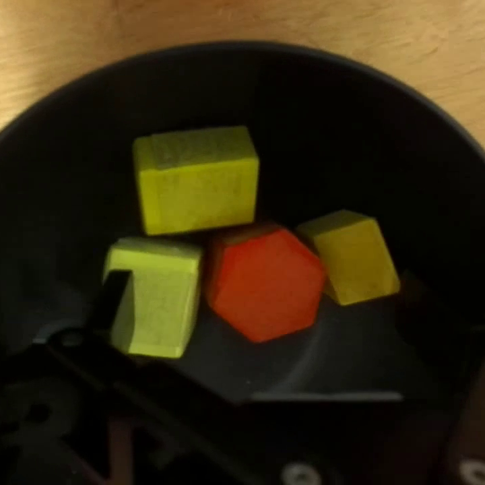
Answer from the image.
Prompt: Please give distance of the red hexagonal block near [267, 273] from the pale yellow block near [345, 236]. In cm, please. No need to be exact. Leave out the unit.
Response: 3

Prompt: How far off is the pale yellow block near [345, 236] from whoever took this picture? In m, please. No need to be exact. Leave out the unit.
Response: 0.16

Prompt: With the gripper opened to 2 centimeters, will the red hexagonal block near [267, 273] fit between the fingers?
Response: No

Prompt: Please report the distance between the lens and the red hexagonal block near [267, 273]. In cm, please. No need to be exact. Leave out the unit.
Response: 16

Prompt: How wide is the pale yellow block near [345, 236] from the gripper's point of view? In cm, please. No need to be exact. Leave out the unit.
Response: 2

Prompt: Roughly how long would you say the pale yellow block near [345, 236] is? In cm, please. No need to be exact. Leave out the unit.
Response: 3

